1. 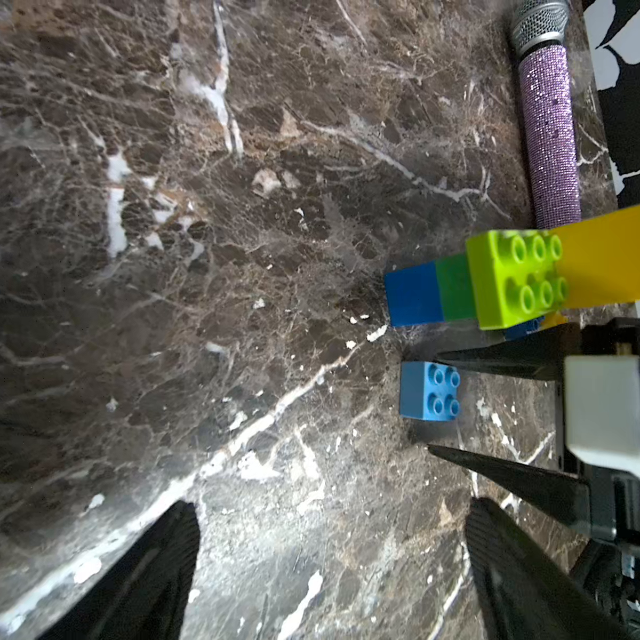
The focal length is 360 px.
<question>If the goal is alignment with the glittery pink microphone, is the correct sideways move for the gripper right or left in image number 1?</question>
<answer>right</answer>
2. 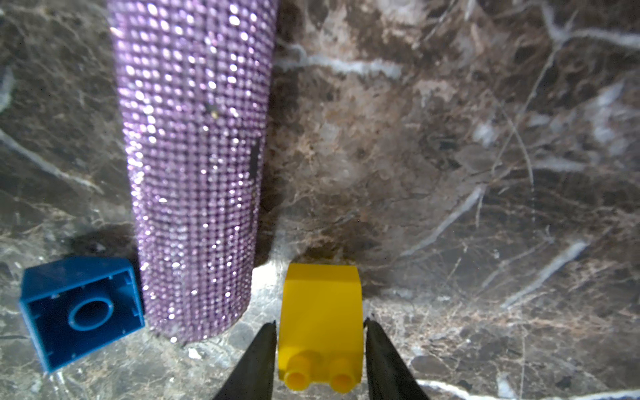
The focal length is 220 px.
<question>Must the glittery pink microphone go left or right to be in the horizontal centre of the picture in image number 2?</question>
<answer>right</answer>
